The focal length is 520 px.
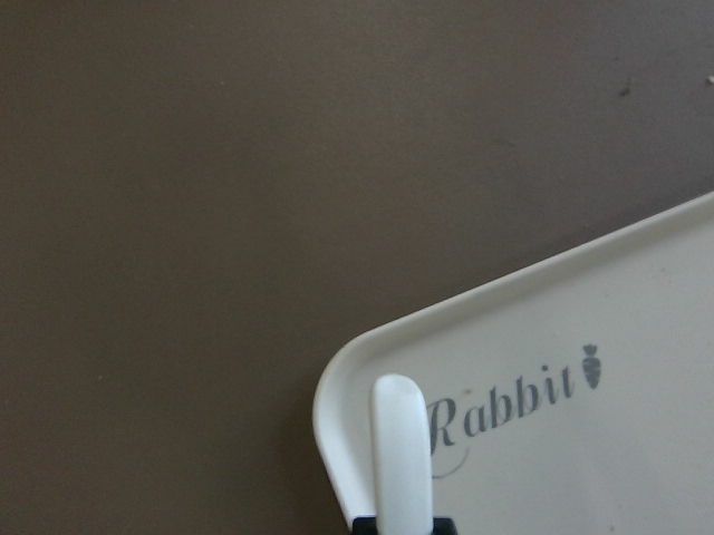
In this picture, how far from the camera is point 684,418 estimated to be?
200 mm

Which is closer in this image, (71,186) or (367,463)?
(367,463)

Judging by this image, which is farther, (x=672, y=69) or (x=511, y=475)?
(x=672, y=69)

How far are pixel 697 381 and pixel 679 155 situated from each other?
9.5 cm

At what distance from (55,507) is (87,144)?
16.2 centimetres

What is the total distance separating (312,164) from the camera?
23.4cm

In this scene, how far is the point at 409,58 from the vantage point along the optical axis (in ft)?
0.783

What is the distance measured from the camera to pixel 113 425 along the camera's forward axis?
0.220 metres

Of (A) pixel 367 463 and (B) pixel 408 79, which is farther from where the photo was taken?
(B) pixel 408 79

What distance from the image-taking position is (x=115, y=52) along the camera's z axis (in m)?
0.252

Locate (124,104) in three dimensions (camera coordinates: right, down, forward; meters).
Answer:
(-0.112, -0.077, 0.247)

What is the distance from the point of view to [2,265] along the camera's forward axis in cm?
23.7

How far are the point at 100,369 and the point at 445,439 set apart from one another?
150 mm

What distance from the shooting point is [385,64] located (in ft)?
0.785

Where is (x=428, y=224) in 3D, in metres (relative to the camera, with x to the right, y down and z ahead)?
(0.031, -0.018, 0.224)

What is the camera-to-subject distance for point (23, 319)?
0.760 ft

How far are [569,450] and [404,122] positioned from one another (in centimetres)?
15.4

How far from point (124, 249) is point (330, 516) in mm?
146

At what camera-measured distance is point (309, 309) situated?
0.728ft

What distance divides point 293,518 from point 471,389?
0.088m

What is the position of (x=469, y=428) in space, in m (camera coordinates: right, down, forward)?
(0.044, 0.065, 0.206)
